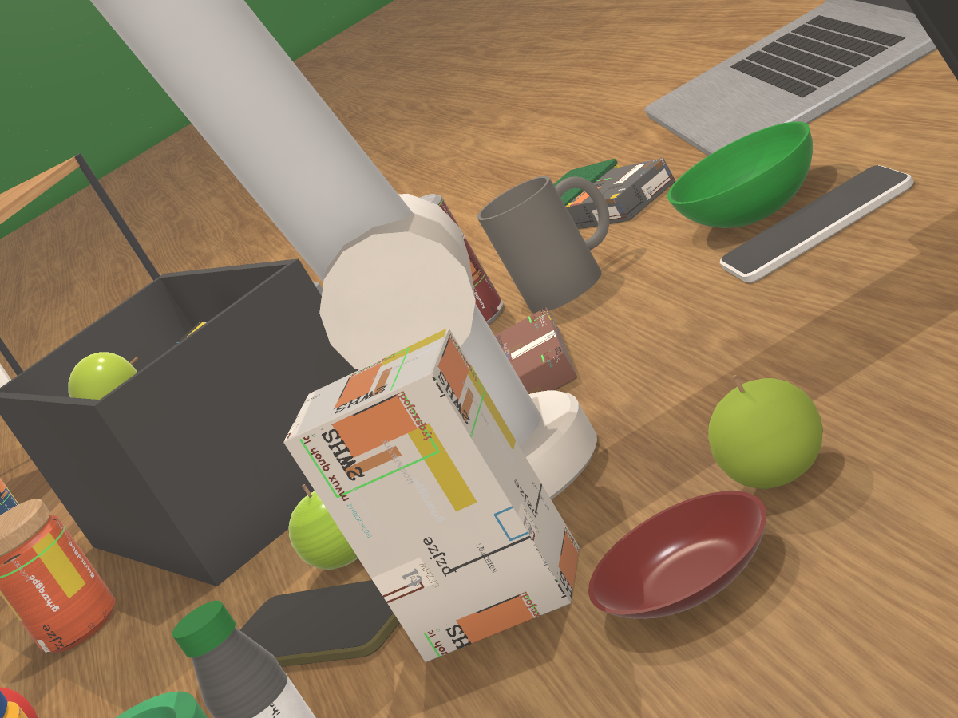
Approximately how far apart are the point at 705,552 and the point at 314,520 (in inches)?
13.25

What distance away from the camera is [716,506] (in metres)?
0.947

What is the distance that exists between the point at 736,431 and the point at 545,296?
538 mm

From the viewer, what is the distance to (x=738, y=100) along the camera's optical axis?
5.603 feet

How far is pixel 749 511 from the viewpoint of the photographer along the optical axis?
92.3 centimetres

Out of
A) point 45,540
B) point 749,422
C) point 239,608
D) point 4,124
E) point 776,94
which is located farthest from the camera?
point 4,124

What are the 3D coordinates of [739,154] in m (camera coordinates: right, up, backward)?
(0.225, 0.177, -1.456)

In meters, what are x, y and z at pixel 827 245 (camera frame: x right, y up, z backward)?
(0.260, 0.085, -1.259)

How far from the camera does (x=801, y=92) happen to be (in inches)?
63.45

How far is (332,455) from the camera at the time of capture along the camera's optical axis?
952 mm

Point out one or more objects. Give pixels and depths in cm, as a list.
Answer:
- phone (815,222): 128.9 cm
- bowl (741,168): 145.6 cm

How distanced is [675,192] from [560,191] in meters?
0.105

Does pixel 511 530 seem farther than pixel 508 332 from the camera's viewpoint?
No

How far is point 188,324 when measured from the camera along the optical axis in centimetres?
159.1

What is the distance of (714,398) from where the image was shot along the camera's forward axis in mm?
1120

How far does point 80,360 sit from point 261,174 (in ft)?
1.775

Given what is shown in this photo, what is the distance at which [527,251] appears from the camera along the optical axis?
1.445 meters

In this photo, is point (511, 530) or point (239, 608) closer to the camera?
point (511, 530)
